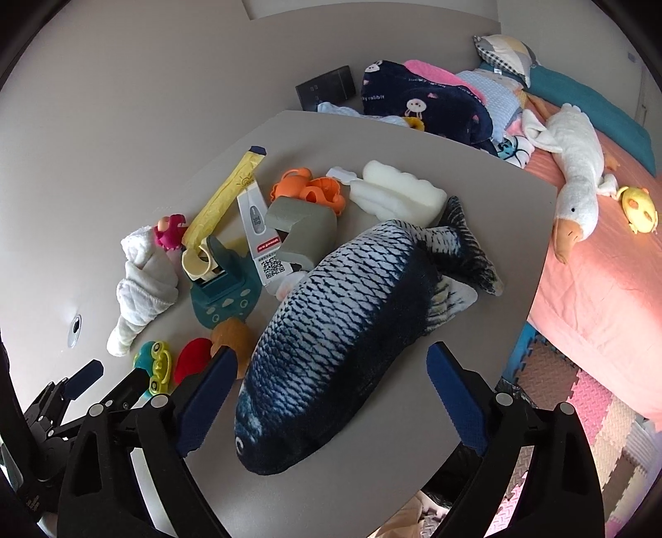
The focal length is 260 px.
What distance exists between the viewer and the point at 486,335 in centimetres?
15.2

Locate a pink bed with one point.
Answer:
(600, 290)

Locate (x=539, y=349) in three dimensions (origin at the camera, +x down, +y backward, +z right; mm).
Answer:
(280, -713, 815)

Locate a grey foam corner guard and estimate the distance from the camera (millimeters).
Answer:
[302, 232], 191 millimeters

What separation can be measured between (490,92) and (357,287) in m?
0.95

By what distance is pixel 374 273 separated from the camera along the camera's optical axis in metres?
0.13

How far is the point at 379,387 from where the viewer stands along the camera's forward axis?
15.4 cm

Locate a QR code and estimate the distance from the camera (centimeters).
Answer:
[273,267], 19.3 centimeters

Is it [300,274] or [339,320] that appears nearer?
[339,320]

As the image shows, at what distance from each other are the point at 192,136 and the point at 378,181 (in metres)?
0.34

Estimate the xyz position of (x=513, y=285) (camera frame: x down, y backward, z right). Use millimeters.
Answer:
(6, -164, 144)

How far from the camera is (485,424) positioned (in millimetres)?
58

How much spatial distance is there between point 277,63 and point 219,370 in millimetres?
529

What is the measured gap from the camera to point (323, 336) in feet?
0.41

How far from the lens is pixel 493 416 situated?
6.1 cm

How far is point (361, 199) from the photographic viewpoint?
216 mm

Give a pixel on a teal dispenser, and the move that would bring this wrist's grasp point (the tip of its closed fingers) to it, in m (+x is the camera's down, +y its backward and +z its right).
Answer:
(219,286), offset (-0.029, -0.085, -0.102)

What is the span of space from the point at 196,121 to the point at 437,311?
448mm

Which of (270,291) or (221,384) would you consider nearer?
(221,384)

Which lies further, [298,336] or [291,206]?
[291,206]

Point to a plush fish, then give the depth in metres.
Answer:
[344, 323], 0.125 metres

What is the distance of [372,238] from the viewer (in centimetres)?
14.5
